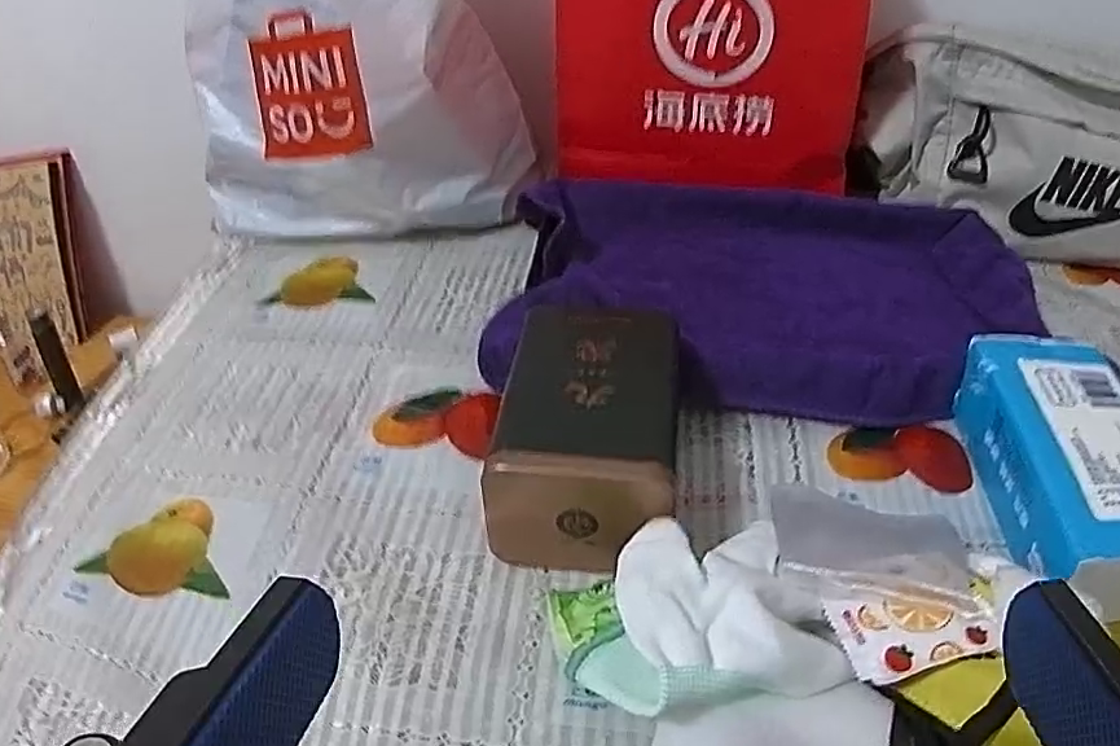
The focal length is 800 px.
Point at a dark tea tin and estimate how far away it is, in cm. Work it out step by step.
Position in the image: (583, 451)
Opposite edges: (492, 434), (676, 444)
Apparent size = √((676 - 492)² + (444 - 434)²) = 184 px
Real size ≈ 7.6 cm
Distance from the camera = focal length × real size / apparent size = 800 × 7.6 / 184 = 33.0 cm
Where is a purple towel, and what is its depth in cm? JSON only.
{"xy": [777, 289], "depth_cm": 54.0}
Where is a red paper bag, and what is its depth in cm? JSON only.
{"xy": [712, 30], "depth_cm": 52.9}
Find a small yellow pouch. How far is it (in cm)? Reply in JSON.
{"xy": [971, 703], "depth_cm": 25.6}
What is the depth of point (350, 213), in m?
0.531
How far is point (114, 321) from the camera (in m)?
0.738
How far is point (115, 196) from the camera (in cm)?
68.5
